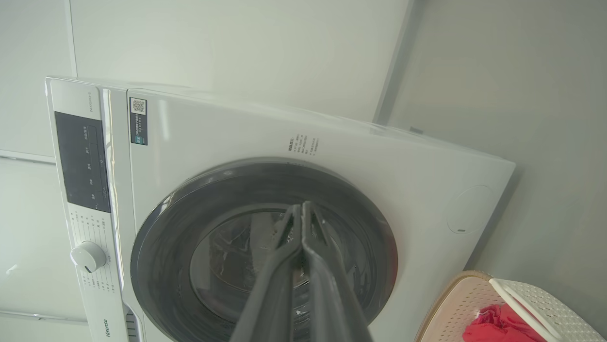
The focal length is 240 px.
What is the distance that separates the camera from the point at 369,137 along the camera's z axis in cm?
36.6

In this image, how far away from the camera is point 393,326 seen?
0.495 meters

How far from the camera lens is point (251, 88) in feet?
2.644

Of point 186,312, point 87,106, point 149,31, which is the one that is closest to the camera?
point 87,106

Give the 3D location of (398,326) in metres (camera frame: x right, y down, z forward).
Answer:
(0.207, 0.339, 0.498)

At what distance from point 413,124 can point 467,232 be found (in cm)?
43.6

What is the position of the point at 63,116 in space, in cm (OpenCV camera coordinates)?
(-30.4, -7.0, 29.4)

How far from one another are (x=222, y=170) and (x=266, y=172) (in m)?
0.058

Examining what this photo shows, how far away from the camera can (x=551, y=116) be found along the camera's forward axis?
0.407 m

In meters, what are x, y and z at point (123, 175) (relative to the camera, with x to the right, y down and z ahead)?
(-0.251, 0.006, 0.328)

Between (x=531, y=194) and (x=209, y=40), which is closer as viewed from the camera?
(x=531, y=194)

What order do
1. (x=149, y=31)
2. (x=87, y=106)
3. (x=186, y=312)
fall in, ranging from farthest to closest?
(x=149, y=31)
(x=186, y=312)
(x=87, y=106)

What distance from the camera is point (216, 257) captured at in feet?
1.498

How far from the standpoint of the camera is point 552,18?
1.322 feet

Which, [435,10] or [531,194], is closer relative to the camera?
[531,194]

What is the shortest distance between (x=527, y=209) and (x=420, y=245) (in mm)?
193

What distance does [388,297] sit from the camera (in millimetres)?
443

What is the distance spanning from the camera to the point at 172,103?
1.021 ft

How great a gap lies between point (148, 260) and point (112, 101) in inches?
8.94

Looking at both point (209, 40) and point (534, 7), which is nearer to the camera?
point (534, 7)

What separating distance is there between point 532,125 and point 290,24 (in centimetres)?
67.5

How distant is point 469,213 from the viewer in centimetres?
43.9

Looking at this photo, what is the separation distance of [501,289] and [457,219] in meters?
0.156
